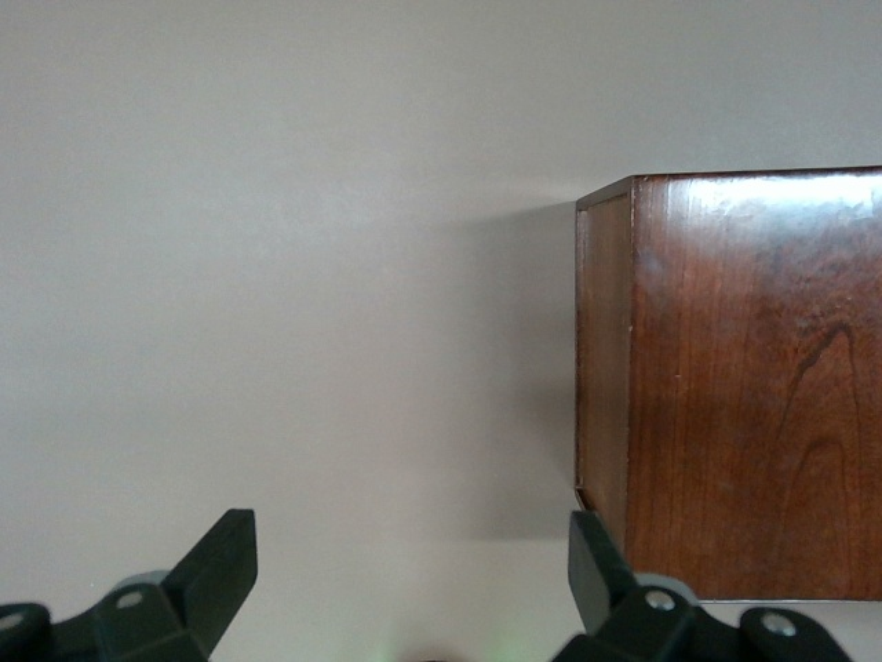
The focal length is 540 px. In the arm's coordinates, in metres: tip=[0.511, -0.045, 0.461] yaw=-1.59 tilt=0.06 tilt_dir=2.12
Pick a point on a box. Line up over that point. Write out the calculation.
Box: pixel (746, 385)
Going straight down, the gripper lands at: (456, 342)
Offset right in the image ≈ 0.228 m
Offset up in the image ≈ -0.008 m
Image right, in the arm's axes = (cos(yaw), sin(yaw)) = (cos(-1.59), sin(-1.59)) = (-0.019, -1.000)
Image up, in the arm's axes = (-sin(yaw), cos(yaw)) = (1.000, -0.019)
Move = offset right × image right + offset up × image up = 0.228 × (-0.019, -1.000) + (-0.008) × (1.000, -0.019) = (-0.012, -0.228) m
New position = tip + move = (0.511, -0.045) + (-0.012, -0.228) = (0.499, -0.273) m
Length of the move = √((-0.012)² + (-0.228)²) = 0.228 m
Lined up already (within 0.02 m)? 0.228 ≥ 0.02, so no
